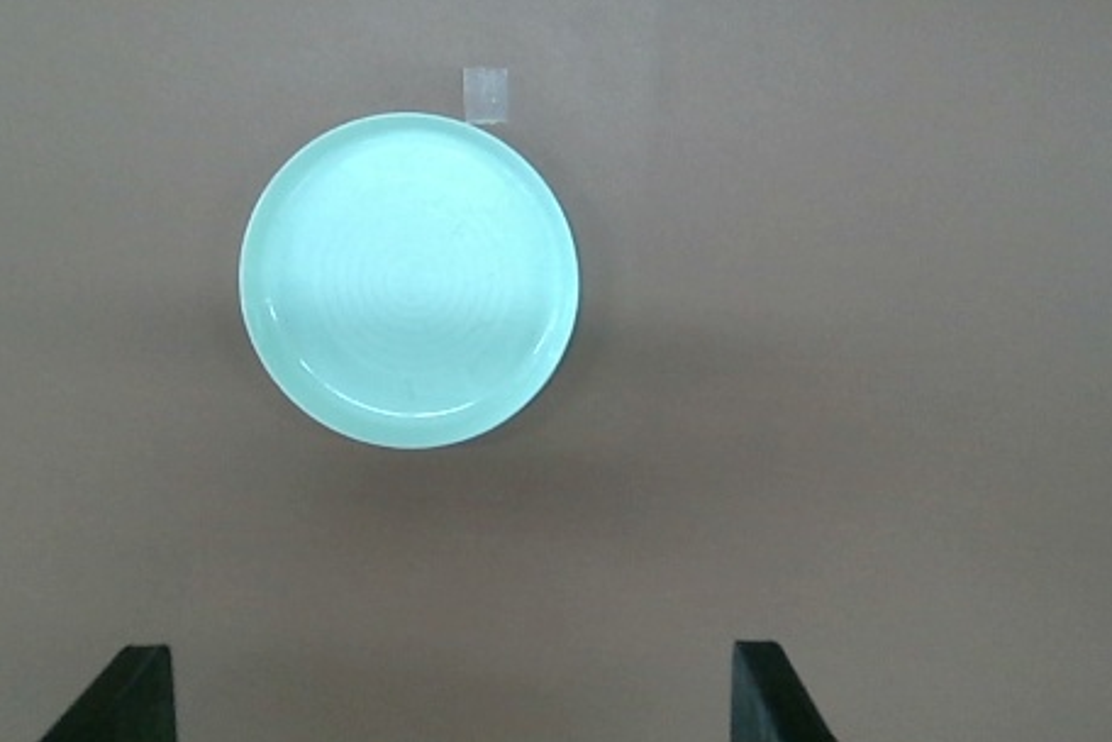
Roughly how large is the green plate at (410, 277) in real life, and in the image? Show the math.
Physical size ≈ 18.5 cm
Edges: (240, 280), (576, 280)
Size in the image = 576 - 240 = 336 px
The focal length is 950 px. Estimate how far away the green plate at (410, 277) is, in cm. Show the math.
Depth = focal length × physical size / size in the image = 950 × 18.5 / 336 = 52.3 cm
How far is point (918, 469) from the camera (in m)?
0.553
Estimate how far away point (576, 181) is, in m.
0.527
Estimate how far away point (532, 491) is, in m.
0.553
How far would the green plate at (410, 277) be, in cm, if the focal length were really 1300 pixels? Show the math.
Depth = focal length × physical size / size in the image = 1300 × 18.5 / 336 = 71.6 cm
